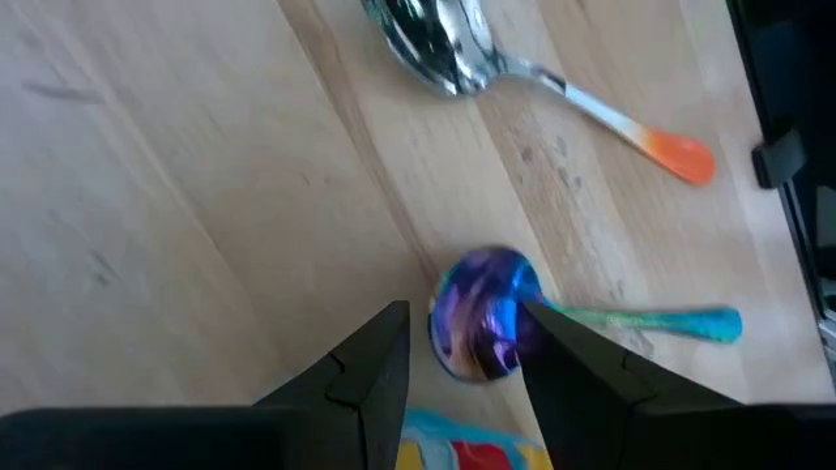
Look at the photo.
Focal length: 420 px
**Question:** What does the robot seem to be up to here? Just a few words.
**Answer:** Picking up a spoon

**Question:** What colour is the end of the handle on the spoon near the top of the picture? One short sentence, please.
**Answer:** The end of its handle is orange.

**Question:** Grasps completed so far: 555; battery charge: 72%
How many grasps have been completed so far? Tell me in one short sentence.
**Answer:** So far, 555 grasps have been completed.

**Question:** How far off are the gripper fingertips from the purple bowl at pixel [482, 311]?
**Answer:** about 1 centimeter

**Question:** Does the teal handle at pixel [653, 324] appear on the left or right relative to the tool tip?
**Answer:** right

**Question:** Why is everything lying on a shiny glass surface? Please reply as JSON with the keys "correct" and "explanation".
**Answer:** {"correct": false, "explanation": "The surface is not glass; it looks like pale wood with visible grain."}

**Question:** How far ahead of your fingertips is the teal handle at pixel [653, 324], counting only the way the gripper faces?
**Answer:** about 8 centimeters

